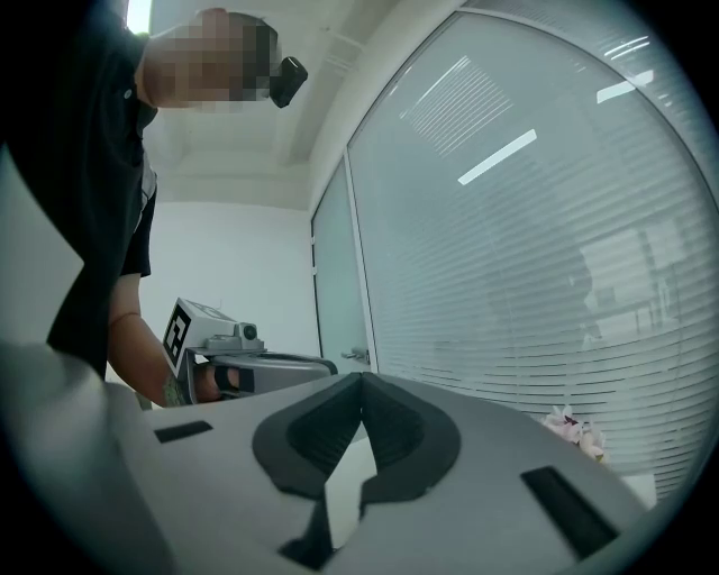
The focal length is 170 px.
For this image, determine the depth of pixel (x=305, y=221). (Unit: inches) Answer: 70.3 inches
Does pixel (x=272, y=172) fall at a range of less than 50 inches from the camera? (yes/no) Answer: no
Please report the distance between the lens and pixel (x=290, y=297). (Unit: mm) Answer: 1532 millimetres
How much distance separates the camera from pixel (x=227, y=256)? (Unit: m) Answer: 1.381 metres
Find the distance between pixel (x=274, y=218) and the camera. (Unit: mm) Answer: 1657 millimetres
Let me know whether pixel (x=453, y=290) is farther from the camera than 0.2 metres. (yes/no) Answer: yes
